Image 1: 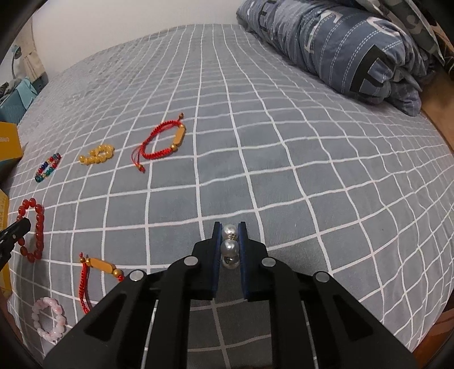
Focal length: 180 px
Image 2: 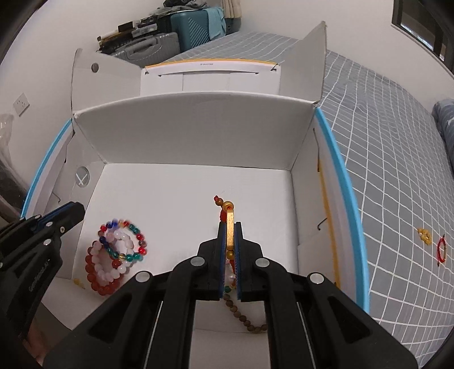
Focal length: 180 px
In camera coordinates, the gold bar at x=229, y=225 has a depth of 114 millimetres.
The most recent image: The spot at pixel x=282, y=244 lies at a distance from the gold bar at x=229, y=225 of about 115 millimetres.
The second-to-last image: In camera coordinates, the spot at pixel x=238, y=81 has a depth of 309 millimetres.
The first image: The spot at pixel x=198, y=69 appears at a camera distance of 372 millimetres.
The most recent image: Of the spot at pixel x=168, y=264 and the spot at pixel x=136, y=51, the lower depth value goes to the spot at pixel x=168, y=264.
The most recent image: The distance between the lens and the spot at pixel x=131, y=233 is 201 millimetres.
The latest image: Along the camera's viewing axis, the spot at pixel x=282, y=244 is 198 millimetres out.
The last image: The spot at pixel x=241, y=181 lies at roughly 245 millimetres from the camera.
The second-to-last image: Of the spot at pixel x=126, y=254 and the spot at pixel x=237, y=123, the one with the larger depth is the spot at pixel x=237, y=123.
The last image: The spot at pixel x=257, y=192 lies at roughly 236 millimetres from the camera.
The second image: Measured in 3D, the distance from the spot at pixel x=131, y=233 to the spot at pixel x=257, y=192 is 181 millimetres.
